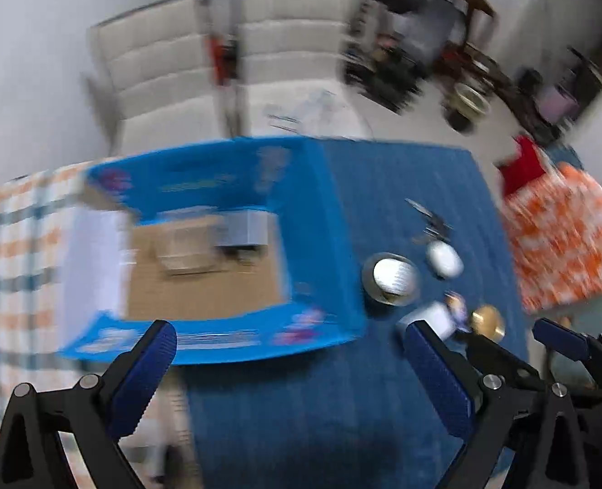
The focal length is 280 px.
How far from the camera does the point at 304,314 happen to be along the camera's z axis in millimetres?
311

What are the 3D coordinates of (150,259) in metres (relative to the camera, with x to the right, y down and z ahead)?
(-0.216, 0.023, 0.359)

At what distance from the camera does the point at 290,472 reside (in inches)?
10.88

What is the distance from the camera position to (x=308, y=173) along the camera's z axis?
0.327 meters

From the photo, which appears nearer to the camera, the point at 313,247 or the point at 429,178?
the point at 313,247

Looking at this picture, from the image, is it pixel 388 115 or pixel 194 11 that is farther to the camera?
pixel 388 115

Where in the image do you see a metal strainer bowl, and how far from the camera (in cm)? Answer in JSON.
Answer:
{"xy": [391, 279], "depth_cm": 34.1}

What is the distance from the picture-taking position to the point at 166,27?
2.014ft

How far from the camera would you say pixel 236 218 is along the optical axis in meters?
0.362

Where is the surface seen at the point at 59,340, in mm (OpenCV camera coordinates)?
(-270, 111, 210)

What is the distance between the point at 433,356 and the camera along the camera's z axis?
8.7 centimetres

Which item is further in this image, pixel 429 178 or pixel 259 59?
pixel 259 59

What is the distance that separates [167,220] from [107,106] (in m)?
1.020

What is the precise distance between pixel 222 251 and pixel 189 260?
0.160 feet

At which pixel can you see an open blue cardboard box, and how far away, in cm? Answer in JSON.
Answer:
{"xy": [323, 222], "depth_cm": 29.9}

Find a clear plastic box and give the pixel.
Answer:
[184, 247]

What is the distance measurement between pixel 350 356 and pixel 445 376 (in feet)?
0.942

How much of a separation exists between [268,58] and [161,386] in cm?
102.3

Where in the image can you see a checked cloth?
(14, 250)

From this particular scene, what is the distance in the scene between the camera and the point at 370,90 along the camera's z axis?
1540 mm

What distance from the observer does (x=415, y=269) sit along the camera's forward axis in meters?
0.399

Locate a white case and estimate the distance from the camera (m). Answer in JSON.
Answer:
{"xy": [444, 259], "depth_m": 0.392}
